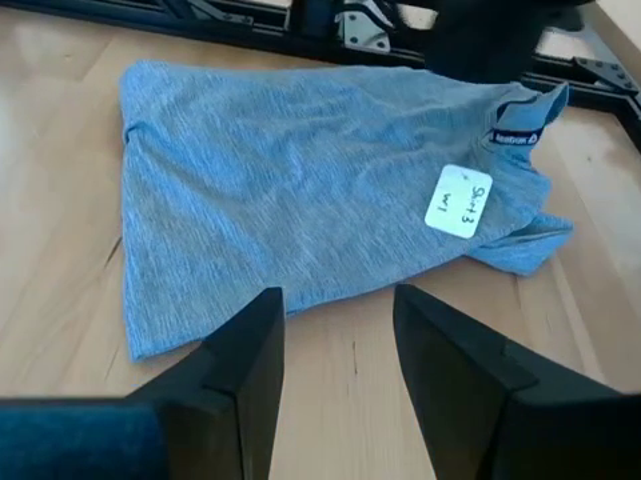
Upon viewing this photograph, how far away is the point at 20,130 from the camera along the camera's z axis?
13.22 inches

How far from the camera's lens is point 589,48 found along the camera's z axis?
2.070ft

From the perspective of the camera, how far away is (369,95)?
1.305ft

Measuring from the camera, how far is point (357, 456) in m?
0.23

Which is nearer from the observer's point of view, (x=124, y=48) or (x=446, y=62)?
(x=446, y=62)

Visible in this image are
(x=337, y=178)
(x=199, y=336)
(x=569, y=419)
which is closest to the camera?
(x=569, y=419)

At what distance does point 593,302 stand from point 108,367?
34.0 centimetres

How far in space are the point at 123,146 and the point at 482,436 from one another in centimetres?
35.1

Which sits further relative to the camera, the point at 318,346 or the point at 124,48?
the point at 124,48

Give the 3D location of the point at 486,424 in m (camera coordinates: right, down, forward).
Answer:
(0.025, 0.027, 0.065)

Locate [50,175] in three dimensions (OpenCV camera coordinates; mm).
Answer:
(-204, -49, 312)

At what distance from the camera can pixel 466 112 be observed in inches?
15.02

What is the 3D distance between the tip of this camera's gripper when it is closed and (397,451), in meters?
0.17

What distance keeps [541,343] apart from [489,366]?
0.27 meters

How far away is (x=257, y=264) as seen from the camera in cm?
28.7

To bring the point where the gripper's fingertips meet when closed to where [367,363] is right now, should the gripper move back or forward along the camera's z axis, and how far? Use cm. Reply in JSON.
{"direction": "forward", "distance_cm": 15.7}

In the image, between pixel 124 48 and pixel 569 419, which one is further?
pixel 124 48

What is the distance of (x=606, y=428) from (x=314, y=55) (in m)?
0.49

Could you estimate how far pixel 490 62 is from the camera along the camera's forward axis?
0.840 feet

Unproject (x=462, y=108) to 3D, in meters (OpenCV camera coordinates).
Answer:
(0.123, -0.114, 0.382)

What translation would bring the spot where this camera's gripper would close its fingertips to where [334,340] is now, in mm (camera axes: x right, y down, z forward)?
(4, 44, 162)

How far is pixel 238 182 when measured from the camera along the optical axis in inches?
12.68

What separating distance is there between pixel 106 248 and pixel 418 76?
1.057 feet

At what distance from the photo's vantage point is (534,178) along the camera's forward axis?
0.35 metres

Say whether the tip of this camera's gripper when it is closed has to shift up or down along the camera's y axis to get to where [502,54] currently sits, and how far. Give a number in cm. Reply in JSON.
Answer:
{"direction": "up", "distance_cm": 12.5}

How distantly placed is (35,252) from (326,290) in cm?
19.1

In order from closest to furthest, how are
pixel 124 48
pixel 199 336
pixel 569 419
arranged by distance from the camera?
pixel 569 419 → pixel 199 336 → pixel 124 48
